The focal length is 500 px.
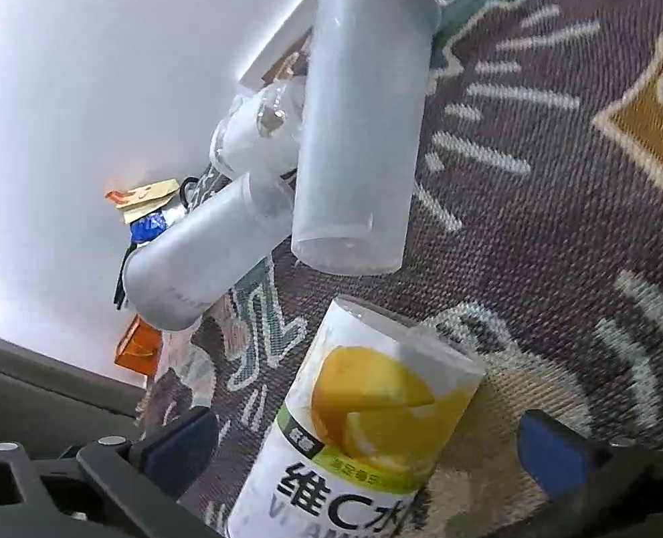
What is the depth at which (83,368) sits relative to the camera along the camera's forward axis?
270.0 centimetres

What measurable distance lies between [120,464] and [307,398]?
0.285 ft

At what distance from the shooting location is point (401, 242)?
243 mm

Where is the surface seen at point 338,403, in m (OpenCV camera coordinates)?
(0.002, 0.042, 0.154)

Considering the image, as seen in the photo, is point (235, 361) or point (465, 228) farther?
point (235, 361)

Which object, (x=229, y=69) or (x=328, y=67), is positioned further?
(x=229, y=69)

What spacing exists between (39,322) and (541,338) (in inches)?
115.76

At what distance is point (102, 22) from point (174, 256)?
163.1 centimetres

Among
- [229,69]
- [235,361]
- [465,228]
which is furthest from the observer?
[229,69]

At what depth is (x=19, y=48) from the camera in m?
1.51

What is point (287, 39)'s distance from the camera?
5.457 feet

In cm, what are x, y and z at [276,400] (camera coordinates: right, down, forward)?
(-3.4, 7.9, 29.4)

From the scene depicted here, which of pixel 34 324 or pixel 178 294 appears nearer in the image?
pixel 178 294

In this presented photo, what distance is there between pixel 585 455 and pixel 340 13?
10.46 inches

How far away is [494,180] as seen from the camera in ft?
0.71

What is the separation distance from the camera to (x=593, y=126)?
17.8cm

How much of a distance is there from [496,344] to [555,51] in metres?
0.15

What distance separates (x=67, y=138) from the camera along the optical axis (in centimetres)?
182.5

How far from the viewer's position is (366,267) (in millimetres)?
249

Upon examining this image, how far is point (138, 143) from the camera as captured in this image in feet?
6.23

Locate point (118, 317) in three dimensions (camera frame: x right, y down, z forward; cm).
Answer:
(-116.9, 25.5, 255.9)

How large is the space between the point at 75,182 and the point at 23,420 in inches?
64.15

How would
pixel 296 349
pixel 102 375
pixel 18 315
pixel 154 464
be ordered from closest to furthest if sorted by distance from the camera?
pixel 154 464, pixel 296 349, pixel 18 315, pixel 102 375
